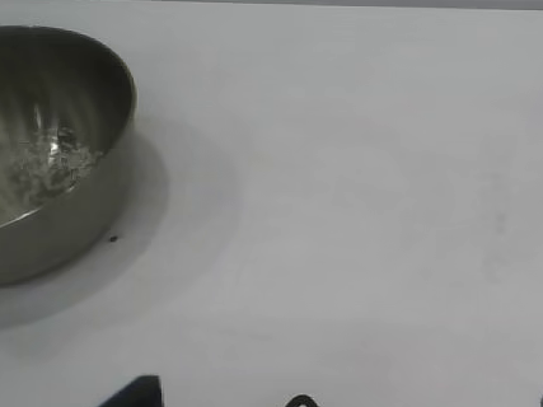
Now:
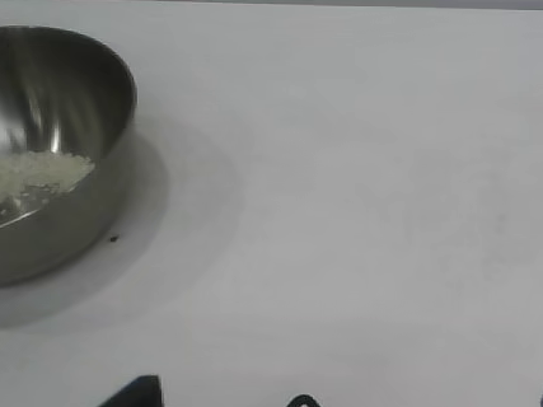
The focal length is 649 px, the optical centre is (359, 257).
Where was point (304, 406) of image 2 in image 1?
[303, 406]
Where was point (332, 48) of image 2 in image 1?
[332, 49]
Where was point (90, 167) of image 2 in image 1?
[90, 166]
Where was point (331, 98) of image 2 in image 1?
[330, 98]
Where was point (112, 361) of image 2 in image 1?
[112, 361]
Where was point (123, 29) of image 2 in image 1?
[123, 29]
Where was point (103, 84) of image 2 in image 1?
[103, 84]
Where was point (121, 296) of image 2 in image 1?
[121, 296]
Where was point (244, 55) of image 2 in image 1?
[244, 55]
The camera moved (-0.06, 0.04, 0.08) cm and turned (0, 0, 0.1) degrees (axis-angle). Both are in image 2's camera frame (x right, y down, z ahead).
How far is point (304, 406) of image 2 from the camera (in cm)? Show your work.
Match in image 1: (303, 406)
Lens distortion: small
With the camera's turn undone = (303, 406) rotated by (0, 0, -0.1) degrees = (303, 406)
Shift in x = 303 - 304 = -1 px, too small to triangulate
Estimated depth ≈ 35.4 cm
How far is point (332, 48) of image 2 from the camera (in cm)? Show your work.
Match in image 1: (332, 49)
Lens distortion: small
With the camera's turn undone = (332, 49) rotated by (0, 0, -0.1) degrees = (332, 49)
Shift in y = 49 - 48 = 1 px, too small to triangulate
Estimated depth ≈ 60.0 cm
